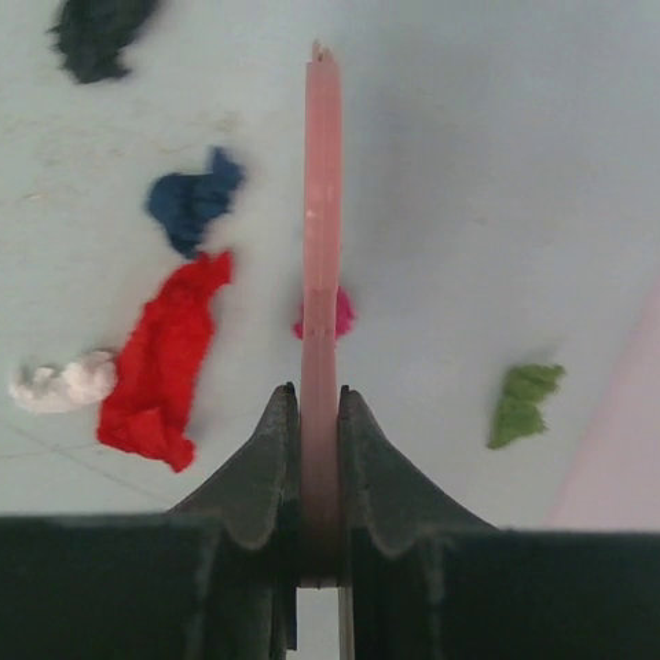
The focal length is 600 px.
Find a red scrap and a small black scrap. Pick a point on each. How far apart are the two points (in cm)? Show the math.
Red scrap: pixel (146, 404), depth: about 30.1 cm
Small black scrap: pixel (98, 28), depth: about 22.9 cm
Gap across the image: about 15.6 cm
Depth gap = 30.1 - 22.9 = 7.2 cm
Straight-line distance = sqrt(gap across the image^2 + depth gap^2) = sqrt(15.6^2 + 7.2^2) = 17.2 cm
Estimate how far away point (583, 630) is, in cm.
3.1
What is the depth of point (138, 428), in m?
0.302
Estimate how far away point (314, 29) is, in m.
0.277
